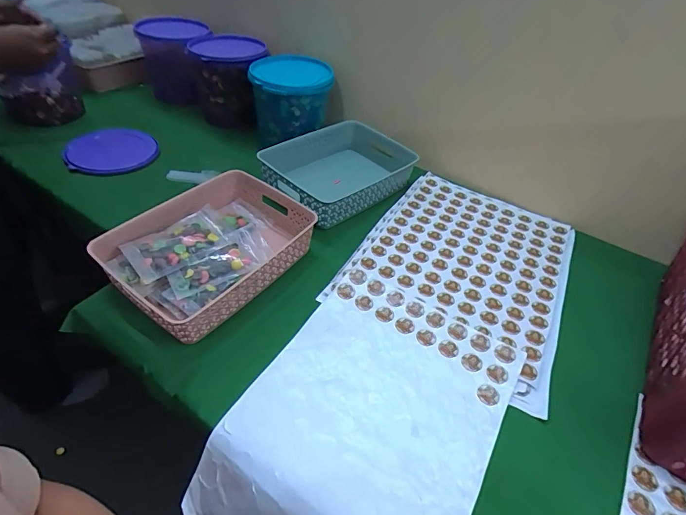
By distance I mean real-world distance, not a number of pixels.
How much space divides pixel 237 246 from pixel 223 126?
0.611 metres

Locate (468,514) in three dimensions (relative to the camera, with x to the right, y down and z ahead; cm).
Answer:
(14.9, 30.5, 45.7)

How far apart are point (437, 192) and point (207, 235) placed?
56.2cm

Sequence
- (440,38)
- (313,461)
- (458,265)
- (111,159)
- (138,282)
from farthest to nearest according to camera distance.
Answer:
(440,38) > (111,159) > (458,265) > (138,282) > (313,461)

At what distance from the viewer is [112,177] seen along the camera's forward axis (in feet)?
2.995

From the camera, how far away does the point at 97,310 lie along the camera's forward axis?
0.618 metres

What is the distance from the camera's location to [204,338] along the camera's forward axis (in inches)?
23.74

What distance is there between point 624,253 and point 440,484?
27.36 inches

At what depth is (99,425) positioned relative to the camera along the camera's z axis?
1263mm

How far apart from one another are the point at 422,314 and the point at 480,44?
78.5cm

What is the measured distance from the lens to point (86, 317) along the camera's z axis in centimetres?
60.9

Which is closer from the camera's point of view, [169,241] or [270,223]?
[169,241]

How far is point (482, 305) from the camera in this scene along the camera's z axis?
2.312ft

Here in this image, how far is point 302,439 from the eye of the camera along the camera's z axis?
20.13 inches

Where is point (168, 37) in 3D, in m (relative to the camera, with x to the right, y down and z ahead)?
(-0.500, -0.630, 1.142)

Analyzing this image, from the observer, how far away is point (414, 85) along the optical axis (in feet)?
3.779

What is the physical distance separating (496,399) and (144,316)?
55.7 cm

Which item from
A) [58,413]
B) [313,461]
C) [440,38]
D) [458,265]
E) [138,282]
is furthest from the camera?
[58,413]

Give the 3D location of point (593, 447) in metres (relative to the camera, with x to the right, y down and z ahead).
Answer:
(0.344, 0.261, 0.532)

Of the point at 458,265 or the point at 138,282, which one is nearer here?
the point at 138,282

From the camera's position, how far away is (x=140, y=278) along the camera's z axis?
61.5 cm

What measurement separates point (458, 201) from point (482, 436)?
580mm

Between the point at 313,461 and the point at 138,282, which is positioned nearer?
the point at 313,461
